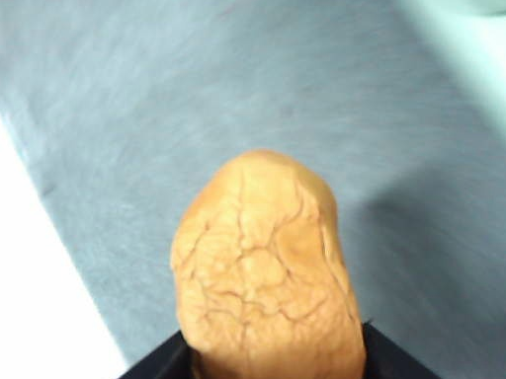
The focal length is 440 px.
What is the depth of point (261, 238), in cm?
9.9
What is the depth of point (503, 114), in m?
0.151
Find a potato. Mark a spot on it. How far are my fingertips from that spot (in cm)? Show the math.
Where the fingertips would meet: pixel (278, 340), depth ≈ 12.3 cm
Potato: pixel (268, 313), depth ≈ 9.7 cm
Forward = object depth - fingertip depth = 9.7 - 12.3 = -2.6 cm
Right of the fingertips ≈ -0.2 cm
Down from the fingertips ≈ -1.2 cm
Straight-line distance = sqrt(forward^2 + right^2 + down^2) = sqrt((-2.6)^2 + (-0.2)^2 + (-1.2)^2) = 2.9 cm
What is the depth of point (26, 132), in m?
0.261
